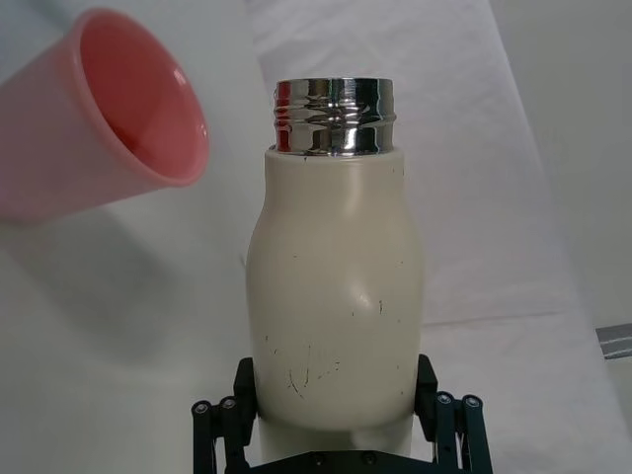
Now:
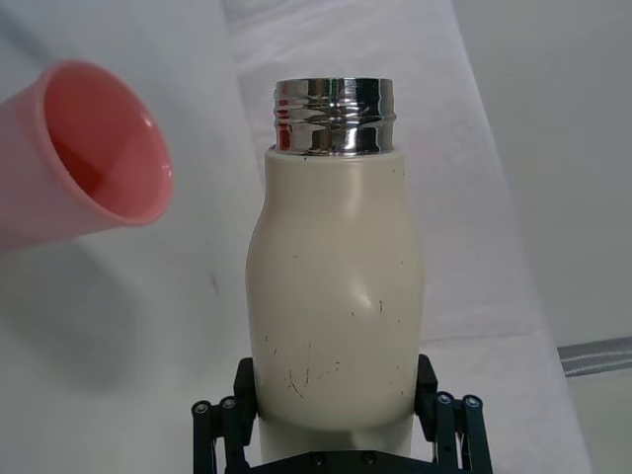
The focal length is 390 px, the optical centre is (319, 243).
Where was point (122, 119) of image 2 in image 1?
[155, 77]
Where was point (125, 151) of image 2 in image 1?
[159, 112]
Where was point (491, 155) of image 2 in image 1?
[523, 127]
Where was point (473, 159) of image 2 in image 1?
[504, 132]
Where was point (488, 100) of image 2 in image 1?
[515, 73]
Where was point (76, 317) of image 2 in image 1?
[111, 289]
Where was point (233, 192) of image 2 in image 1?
[258, 170]
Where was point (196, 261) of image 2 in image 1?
[224, 238]
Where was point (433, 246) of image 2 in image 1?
[462, 224]
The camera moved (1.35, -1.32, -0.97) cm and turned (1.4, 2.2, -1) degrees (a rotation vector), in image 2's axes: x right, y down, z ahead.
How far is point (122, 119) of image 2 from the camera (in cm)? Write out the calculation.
In image 1: (155, 77)
Lens distortion: small
Corrected for the turn = (155, 77) rotated by (-1.4, -2.2, 1) degrees = (142, 82)
Shift in y = 82 - 119 = -37 px
Pixels from centre = 82 - 243 = -161 px
Depth = (focal length × move down - pixels from centre × move ahead) / shift = (390 × (-1.32) - (-161) × (-0.97)) / (-37) = (-514.8 - 156.17) / (-37) = -670.97 / (-37) = 18.1 cm
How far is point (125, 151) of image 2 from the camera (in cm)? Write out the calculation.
In image 1: (159, 112)
Lens distortion: small
Corrected for the turn = (159, 112) rotated by (-1.4, -2.2, 1) degrees = (145, 118)
Shift in y = 118 - 151 = -33 px
Pixels from centre = 118 - 243 = -125 px
Depth = (focal length × move down - pixels from centre × move ahead) / shift = (390 × (-1.32) - (-125) × (-0.97)) / (-33) = (-514.8 - 121.25) / (-33) = -636.05 / (-33) = 19.3 cm
